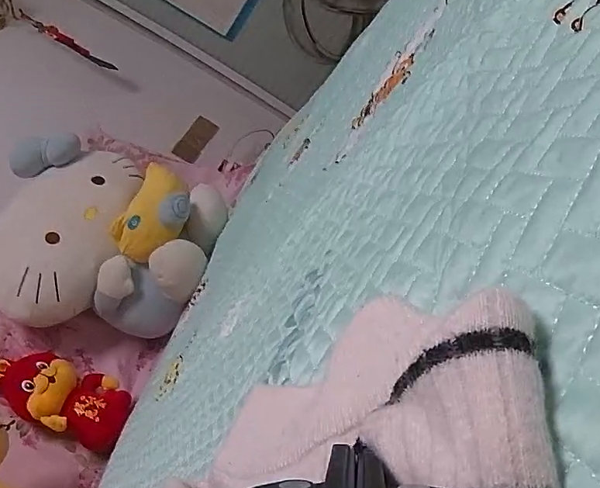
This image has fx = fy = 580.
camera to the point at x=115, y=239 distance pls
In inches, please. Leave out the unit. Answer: 48.3
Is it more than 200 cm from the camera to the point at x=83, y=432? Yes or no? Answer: no
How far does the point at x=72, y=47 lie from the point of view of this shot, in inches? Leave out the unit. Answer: 76.7
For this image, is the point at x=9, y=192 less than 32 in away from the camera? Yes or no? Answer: no
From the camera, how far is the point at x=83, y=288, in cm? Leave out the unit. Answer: 120.4
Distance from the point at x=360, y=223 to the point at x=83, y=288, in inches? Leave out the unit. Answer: 40.0
